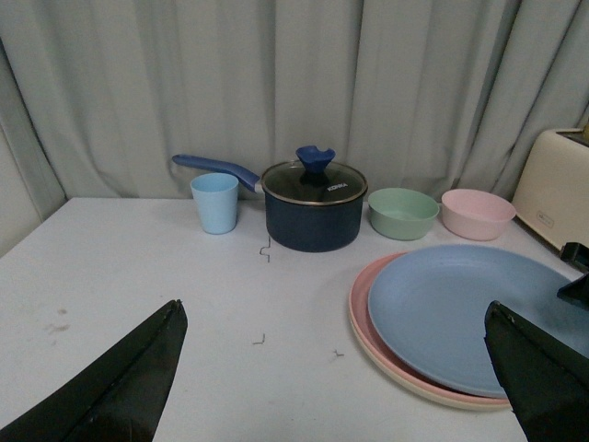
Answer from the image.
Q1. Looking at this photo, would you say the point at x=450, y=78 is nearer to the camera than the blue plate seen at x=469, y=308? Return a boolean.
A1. false

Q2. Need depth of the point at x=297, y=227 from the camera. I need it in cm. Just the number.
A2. 54.9

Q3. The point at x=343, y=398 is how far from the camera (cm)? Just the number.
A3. 35.9

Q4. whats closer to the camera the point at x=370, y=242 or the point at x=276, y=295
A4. point at x=276, y=295

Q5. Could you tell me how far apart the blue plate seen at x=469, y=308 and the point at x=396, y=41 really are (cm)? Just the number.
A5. 38.8

